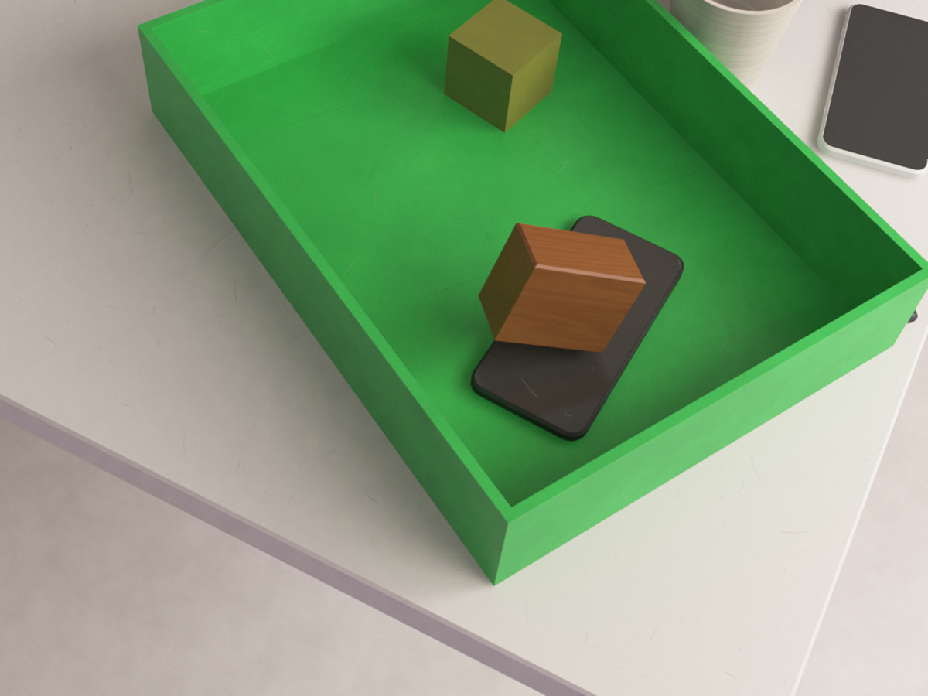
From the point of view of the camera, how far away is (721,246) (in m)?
0.846

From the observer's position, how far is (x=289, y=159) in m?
0.860

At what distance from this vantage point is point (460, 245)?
0.830 meters

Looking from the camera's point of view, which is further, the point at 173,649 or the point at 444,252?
the point at 173,649

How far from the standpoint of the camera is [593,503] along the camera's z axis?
0.699 m

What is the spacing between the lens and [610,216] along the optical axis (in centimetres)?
85.3

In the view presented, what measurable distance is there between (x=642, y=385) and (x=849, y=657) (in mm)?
778

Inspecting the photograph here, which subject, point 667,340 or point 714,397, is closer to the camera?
point 714,397

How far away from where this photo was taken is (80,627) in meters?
1.379

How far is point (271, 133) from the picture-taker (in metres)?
0.871

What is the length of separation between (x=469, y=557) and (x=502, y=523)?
0.229 ft

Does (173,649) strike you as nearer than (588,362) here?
No

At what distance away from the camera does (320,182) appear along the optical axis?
0.851 meters

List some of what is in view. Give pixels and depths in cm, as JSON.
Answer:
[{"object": "block", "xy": [560, 288], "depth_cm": 72.6}]

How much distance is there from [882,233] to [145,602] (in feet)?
3.016

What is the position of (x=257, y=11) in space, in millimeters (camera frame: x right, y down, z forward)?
(-134, -218, 858)

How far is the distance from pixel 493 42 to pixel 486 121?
0.183 ft

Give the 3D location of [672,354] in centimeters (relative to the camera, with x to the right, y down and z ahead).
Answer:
(12.5, 0.4, 79.6)
